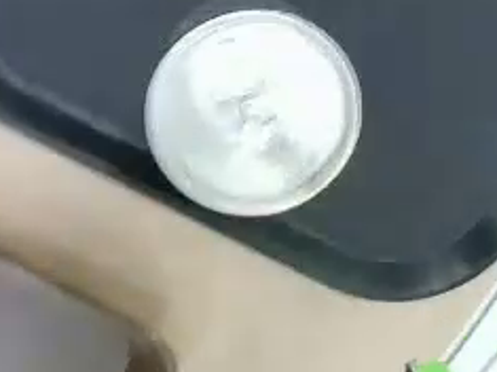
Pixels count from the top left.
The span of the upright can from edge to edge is two inches.
